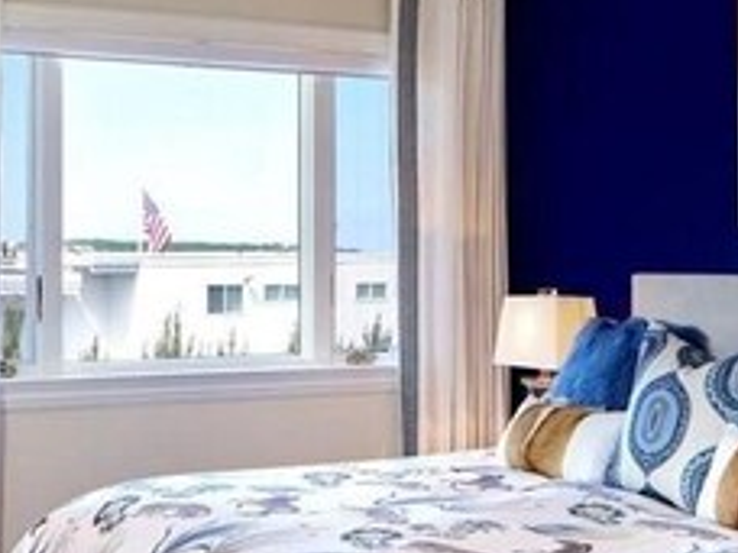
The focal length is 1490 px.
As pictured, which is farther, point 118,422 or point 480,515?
point 118,422

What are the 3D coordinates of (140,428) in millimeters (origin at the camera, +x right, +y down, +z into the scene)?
(-777, 520, 5062)

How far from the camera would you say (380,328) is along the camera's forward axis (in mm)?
5574

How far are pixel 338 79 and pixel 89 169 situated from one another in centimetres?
99

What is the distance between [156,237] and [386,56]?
1.07 meters

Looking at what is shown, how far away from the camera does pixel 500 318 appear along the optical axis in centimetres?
542

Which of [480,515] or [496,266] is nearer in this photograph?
[480,515]

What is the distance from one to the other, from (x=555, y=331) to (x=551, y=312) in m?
0.07

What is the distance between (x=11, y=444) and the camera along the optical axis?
4847 mm

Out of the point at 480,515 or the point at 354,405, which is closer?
the point at 480,515

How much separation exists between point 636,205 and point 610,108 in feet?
1.20

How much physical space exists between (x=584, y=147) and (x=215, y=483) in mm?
2118

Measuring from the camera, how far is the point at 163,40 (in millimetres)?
5053

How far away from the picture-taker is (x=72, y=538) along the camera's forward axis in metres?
3.56

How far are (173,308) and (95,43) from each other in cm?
94

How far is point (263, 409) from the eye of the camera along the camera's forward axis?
17.3 ft

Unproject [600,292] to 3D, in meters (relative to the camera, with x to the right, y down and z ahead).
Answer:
(0.81, 0.06, 5.21)

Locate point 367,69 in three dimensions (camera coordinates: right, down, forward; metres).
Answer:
(0.00, -0.75, 5.44)

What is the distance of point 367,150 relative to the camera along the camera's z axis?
553 cm

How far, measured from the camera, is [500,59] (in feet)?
18.4

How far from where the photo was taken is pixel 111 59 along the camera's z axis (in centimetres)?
505
